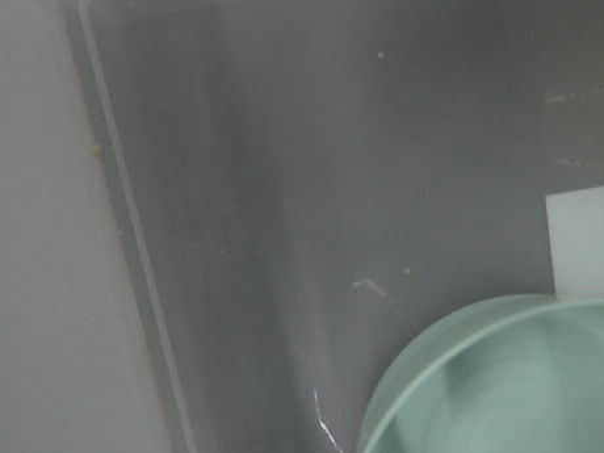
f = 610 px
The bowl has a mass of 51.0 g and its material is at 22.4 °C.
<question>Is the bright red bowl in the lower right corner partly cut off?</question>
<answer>It's partly cut off, but it's pale green, not red</answer>
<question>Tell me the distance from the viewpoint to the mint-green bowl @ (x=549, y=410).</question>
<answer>0.192 metres</answer>
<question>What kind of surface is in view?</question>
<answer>A smooth grey surface</answer>
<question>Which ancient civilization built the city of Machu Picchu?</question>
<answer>The Inca civilization built Machu Picchu, although it dates from the 15th century rather than ancient times.</answer>
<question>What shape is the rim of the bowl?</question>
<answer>The rim of the bowl is round.</answer>
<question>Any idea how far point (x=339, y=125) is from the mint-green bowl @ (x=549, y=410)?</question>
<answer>0.112 metres</answer>
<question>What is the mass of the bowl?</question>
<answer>51.0 g</answer>
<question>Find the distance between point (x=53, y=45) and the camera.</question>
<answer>0.170 metres</answer>
